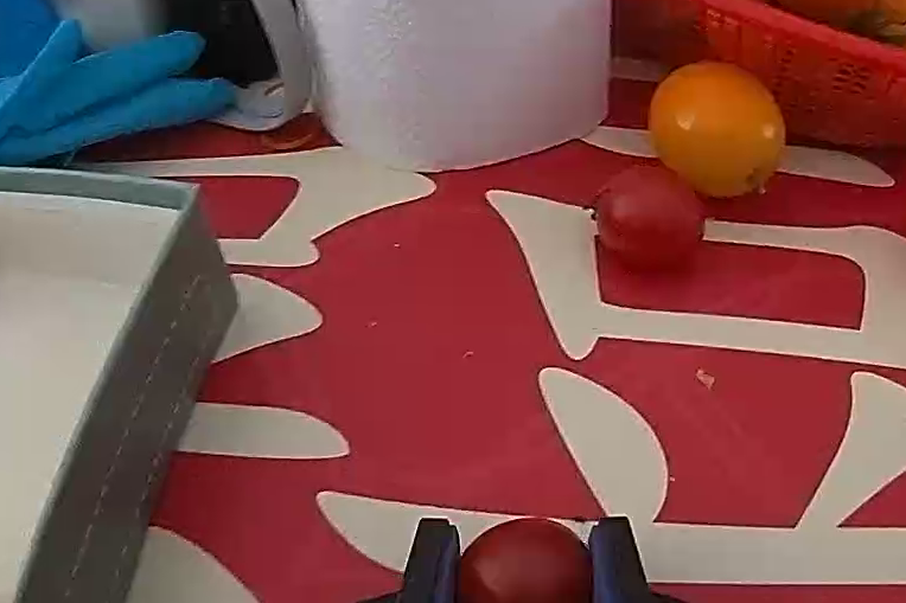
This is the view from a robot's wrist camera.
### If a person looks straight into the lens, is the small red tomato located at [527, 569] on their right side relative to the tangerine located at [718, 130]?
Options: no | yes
yes

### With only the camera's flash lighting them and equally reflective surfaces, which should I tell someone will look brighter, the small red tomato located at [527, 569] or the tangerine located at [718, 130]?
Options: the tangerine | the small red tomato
the small red tomato

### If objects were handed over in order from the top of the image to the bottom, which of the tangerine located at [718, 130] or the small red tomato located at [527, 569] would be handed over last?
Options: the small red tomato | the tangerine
the small red tomato

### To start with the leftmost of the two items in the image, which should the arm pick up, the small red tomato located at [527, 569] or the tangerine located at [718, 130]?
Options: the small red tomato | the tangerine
the small red tomato

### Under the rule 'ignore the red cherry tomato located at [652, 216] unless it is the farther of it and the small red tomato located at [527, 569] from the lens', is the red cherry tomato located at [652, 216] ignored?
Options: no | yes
no

